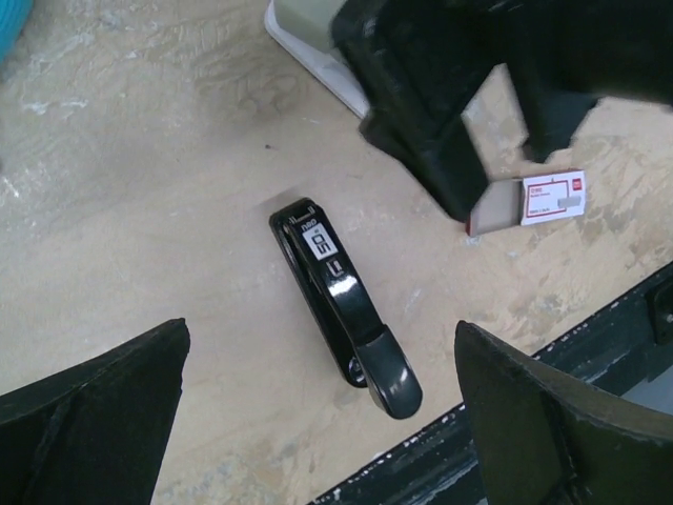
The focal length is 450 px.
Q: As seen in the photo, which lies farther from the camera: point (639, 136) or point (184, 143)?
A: point (639, 136)
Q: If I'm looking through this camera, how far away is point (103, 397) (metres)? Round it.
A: 0.09 m
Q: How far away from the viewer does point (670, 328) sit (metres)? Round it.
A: 0.48 m
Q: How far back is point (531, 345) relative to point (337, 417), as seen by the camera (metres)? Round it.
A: 0.07 m
